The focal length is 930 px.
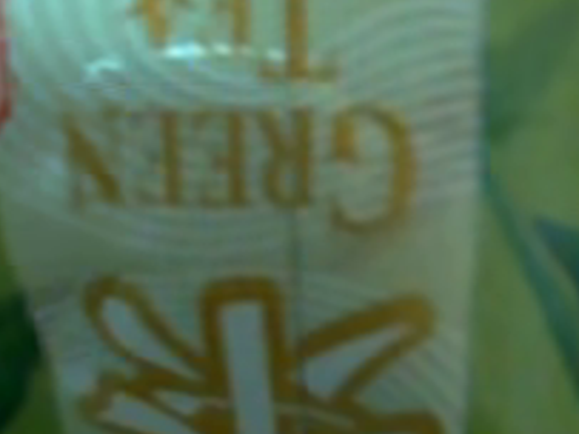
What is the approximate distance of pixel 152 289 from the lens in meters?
0.060

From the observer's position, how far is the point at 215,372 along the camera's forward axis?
61mm

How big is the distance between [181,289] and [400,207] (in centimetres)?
1.5

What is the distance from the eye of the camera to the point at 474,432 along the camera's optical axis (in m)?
0.061

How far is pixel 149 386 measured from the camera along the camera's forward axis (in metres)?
0.062

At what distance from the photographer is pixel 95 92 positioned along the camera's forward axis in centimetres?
5.7

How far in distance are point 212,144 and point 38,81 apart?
0.037 ft

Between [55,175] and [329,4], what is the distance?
0.065 ft

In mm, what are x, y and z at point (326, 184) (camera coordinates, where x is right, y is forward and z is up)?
(2, 58, 2)

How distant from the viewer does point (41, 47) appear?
57 millimetres

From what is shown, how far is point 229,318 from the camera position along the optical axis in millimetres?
60

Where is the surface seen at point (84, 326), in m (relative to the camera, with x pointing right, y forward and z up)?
(-0.014, 0.061, -0.007)

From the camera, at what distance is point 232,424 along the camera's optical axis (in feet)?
0.203

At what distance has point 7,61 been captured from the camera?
5.8 centimetres

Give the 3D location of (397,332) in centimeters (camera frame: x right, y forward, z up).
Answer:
(0.7, 5.9, -0.8)
